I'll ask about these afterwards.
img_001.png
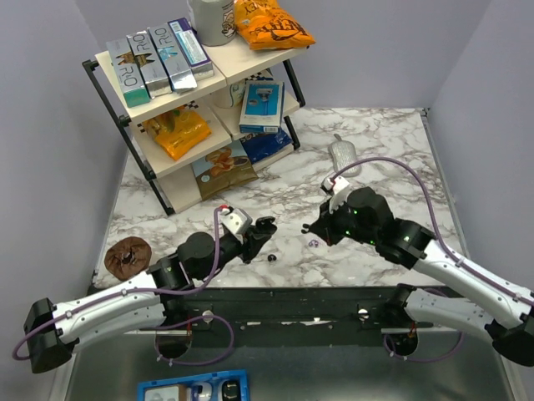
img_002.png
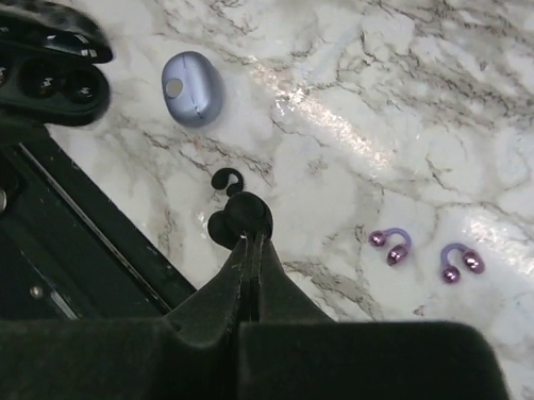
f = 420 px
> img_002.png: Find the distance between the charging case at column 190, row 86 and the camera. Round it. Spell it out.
Thirty-four centimetres
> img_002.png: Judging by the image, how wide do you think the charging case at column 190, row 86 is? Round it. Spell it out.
Five centimetres
